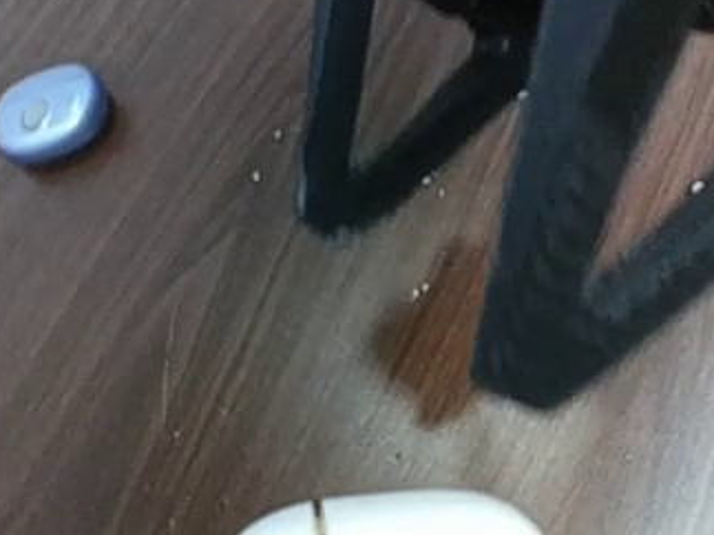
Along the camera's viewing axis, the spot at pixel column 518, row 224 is 8.1 centimetres out.
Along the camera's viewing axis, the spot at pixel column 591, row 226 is 8.1 centimetres out.
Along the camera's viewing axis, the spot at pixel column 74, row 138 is 33.7 centimetres out.
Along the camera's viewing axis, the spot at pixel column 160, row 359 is 30.6 centimetres out.
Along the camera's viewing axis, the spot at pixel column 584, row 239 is 8.1 centimetres out.
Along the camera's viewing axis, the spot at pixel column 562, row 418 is 26.6 centimetres out.
